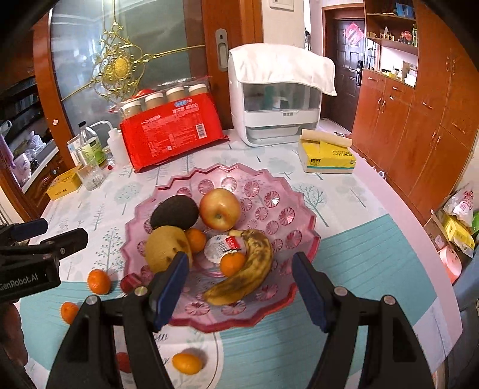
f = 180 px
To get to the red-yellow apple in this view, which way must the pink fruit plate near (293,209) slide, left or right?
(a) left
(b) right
(a)
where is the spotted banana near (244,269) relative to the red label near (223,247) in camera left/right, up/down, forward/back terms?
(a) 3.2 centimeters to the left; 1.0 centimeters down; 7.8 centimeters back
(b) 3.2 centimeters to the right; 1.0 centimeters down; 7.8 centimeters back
(b)
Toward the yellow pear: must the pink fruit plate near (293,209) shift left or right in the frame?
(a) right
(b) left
(b)
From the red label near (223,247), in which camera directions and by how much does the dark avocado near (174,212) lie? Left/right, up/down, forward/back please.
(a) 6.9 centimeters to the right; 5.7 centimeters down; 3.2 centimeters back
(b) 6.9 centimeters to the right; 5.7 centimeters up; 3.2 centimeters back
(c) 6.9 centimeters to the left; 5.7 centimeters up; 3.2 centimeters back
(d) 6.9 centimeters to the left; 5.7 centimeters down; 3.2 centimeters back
(c)
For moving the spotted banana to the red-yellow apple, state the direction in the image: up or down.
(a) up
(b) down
(a)
